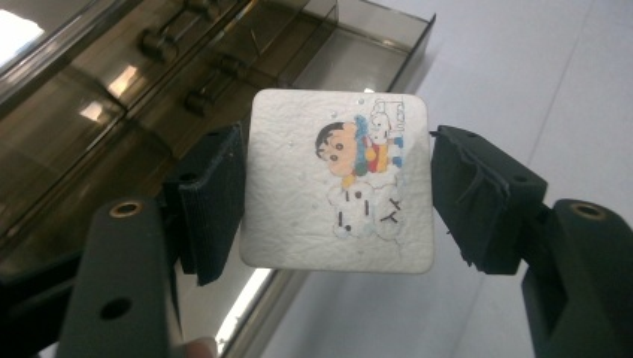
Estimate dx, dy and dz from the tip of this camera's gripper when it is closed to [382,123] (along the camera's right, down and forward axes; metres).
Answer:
(0.016, -0.013, -0.008)

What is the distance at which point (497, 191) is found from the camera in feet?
0.24

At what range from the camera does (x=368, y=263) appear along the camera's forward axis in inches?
3.64

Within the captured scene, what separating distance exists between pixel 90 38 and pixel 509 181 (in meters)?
0.12

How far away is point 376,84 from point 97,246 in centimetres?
18.6

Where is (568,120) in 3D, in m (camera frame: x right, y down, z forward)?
(0.145, -0.034, 0.185)

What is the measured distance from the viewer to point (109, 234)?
0.07 metres

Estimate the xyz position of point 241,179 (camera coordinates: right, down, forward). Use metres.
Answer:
(-0.022, 0.000, 0.096)

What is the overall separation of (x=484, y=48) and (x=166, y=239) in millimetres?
229

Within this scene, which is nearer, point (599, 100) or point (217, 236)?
point (217, 236)

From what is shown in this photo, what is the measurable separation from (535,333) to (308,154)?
6.9cm

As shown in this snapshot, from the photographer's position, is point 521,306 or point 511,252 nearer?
point 511,252

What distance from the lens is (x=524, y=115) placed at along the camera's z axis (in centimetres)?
18.9

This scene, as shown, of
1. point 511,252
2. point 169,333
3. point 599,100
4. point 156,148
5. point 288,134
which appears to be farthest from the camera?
point 599,100

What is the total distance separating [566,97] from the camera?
0.629ft

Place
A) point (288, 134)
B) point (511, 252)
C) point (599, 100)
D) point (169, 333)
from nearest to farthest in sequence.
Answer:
point (169, 333) → point (511, 252) → point (288, 134) → point (599, 100)

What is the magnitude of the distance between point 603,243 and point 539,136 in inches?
5.77

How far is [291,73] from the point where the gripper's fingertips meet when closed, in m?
0.13

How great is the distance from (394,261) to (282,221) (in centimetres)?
3.4

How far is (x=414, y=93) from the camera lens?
0.20 m

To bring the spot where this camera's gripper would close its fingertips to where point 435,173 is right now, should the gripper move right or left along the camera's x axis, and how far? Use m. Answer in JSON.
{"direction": "right", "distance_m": 0.032}

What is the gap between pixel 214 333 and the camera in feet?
0.51

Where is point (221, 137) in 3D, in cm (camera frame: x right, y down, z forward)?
(-2.7, -1.2, 9.3)

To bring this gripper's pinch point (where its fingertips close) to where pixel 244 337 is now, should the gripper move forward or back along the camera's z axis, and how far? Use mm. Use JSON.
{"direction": "forward", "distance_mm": 26}

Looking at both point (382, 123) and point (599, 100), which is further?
point (599, 100)

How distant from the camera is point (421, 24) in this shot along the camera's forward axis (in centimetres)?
22.8

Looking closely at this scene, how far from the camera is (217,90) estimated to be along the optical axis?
156 millimetres
